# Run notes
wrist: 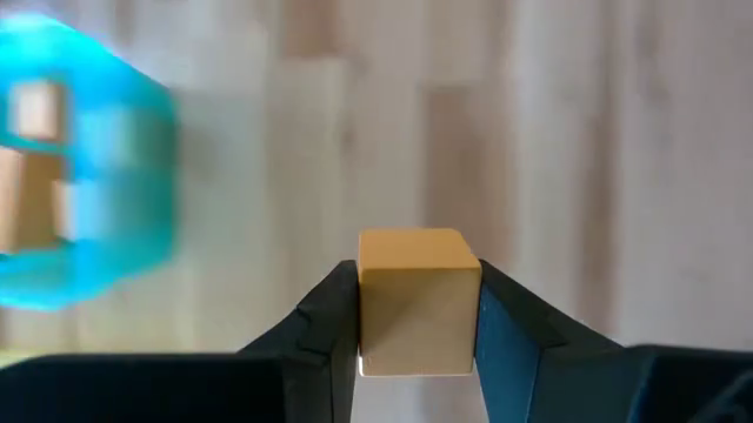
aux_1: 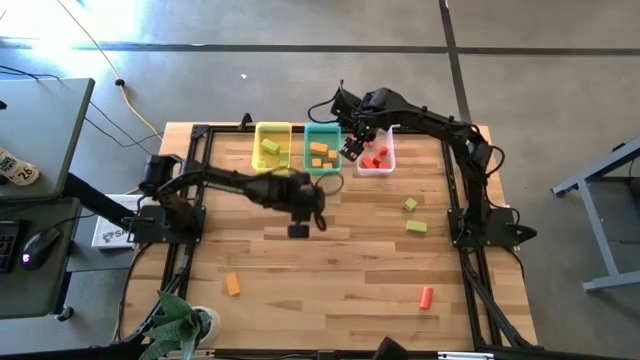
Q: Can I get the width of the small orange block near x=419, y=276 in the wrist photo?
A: About 1.1 inches, judging by the image.
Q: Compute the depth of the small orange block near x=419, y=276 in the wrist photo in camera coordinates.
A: Somewhere near 3.4 inches.
